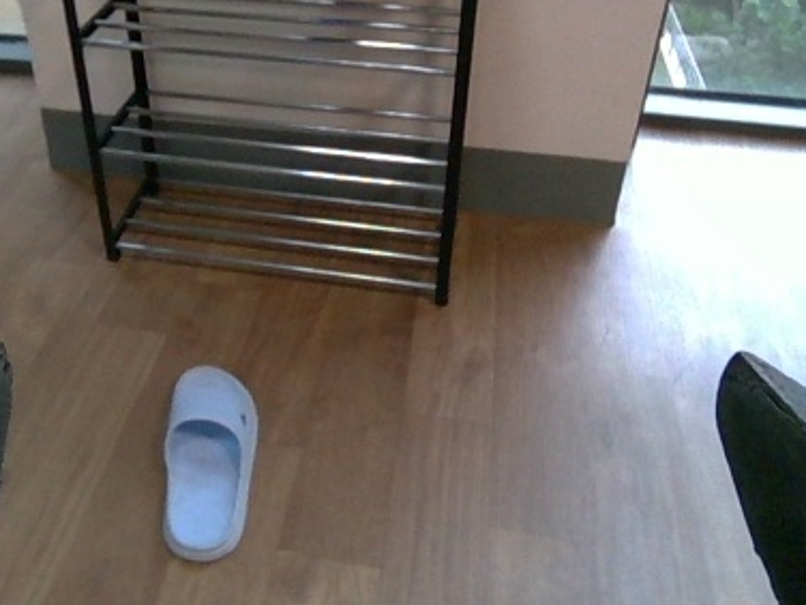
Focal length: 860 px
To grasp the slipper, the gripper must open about 9 centimetres.
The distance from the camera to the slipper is 91 centimetres.
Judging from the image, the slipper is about 20 centimetres long.
